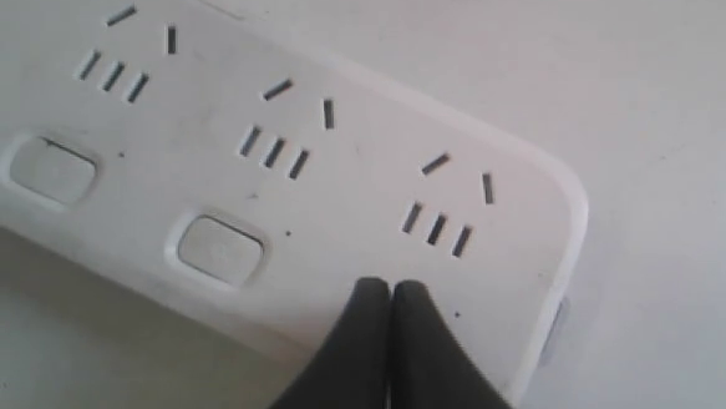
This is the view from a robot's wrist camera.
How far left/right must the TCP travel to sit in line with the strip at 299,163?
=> 2.2 cm left
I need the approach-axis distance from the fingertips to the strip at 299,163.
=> 3.3 cm
